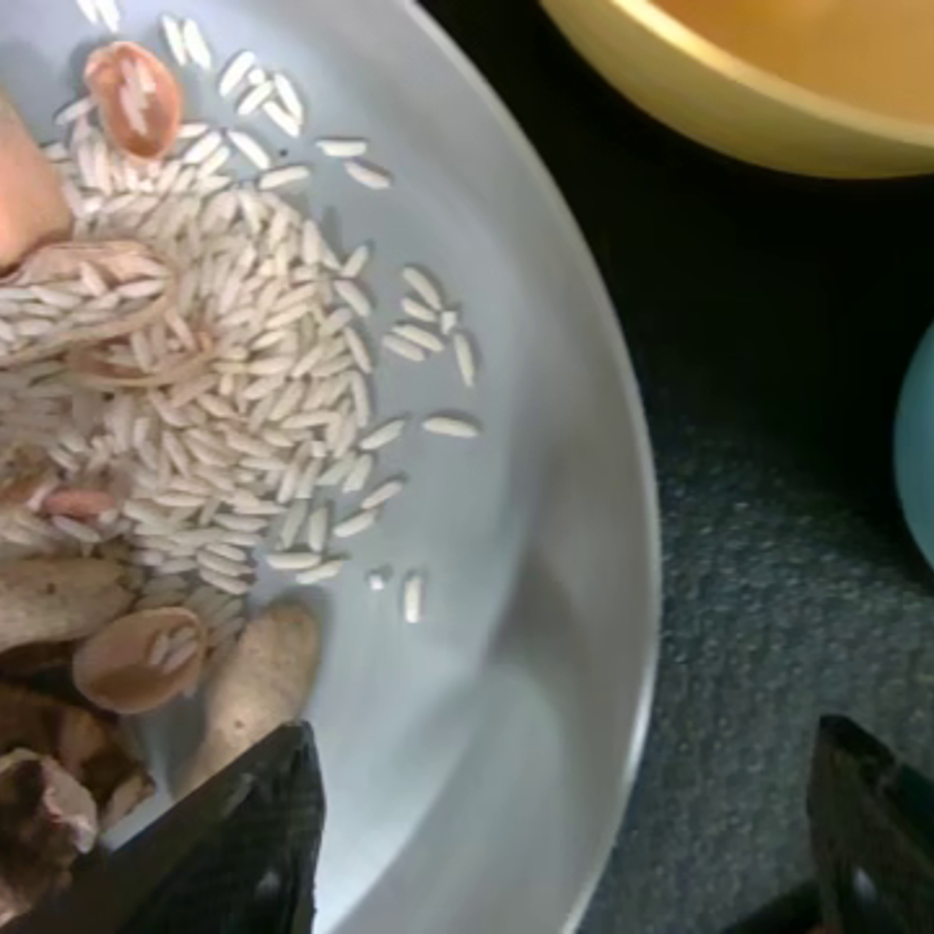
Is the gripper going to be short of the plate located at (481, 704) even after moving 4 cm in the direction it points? Nope
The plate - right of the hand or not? Nope
